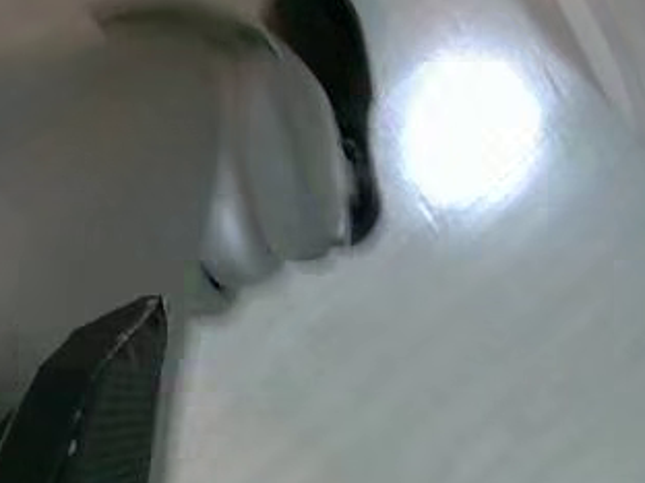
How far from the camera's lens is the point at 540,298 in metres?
0.608

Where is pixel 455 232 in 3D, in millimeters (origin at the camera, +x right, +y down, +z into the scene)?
(96, -7, 601)

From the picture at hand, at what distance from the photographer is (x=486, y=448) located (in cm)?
63.8

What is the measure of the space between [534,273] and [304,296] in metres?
0.168

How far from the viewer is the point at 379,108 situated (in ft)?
1.909

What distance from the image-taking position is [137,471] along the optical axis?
9.3 centimetres

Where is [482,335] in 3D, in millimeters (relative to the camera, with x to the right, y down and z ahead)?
(118, 69, 618)

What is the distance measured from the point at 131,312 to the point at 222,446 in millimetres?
584

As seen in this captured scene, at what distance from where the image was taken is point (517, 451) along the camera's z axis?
0.636 m

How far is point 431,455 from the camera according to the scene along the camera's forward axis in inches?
25.25

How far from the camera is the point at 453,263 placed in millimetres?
607

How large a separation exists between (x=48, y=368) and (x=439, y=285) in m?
0.535

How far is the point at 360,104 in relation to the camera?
0.581 m

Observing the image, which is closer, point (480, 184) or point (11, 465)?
point (11, 465)

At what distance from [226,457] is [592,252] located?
0.320 m

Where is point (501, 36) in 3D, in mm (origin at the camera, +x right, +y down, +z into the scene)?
(120, -139, 557)

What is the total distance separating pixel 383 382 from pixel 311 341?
63 millimetres

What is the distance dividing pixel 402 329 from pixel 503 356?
0.078m

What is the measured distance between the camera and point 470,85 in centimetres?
57.1
